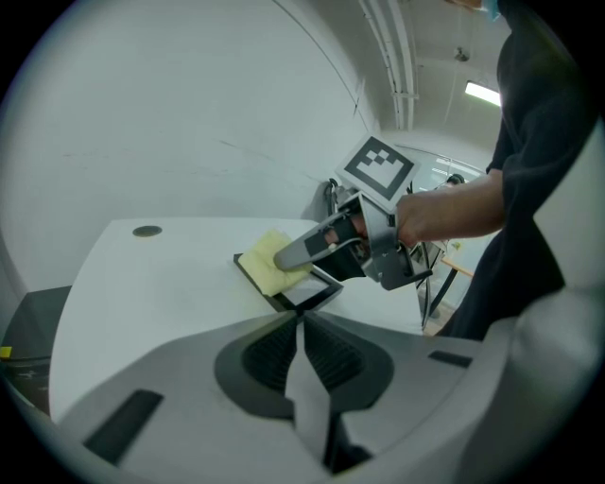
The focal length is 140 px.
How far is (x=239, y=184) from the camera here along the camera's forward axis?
693 millimetres

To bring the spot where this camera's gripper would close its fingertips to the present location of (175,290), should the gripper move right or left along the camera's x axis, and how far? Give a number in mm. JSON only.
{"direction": "left", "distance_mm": 158}

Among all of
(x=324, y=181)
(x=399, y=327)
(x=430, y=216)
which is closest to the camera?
(x=430, y=216)

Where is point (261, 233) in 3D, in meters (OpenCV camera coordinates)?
(-0.117, -0.025, 0.409)

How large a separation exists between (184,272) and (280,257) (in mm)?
140

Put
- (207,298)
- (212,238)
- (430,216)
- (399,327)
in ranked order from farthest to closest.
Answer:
1. (212,238)
2. (399,327)
3. (207,298)
4. (430,216)

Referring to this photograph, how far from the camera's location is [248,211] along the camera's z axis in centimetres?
80.1

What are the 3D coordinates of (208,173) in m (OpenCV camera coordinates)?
(-0.424, -0.312, 0.547)

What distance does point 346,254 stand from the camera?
17.9 cm

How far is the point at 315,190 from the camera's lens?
49.10 inches

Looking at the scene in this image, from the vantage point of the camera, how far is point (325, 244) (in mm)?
142

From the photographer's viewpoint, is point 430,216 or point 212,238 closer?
point 430,216

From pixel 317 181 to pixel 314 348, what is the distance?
4.229 ft

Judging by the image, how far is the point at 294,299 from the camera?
16.7 centimetres

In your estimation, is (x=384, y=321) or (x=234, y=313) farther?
(x=384, y=321)

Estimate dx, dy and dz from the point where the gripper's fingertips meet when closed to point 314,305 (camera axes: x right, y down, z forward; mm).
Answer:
(8, 23, 50)

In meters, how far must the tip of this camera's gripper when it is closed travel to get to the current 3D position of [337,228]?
0.08

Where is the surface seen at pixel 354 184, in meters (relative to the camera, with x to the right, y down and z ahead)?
(0.048, -0.051, 0.119)

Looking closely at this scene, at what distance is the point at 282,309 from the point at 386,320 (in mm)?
152

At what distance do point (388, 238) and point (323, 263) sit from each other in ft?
0.31

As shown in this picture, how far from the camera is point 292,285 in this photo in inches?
7.07

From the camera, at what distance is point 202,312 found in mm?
122

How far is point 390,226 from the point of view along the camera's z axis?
0.11m

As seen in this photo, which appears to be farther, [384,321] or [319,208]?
[319,208]

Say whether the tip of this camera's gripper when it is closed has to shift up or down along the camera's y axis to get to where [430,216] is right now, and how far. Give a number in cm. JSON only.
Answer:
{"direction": "up", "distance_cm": 8.1}

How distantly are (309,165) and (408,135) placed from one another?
2.41 m

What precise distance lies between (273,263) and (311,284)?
0.224ft
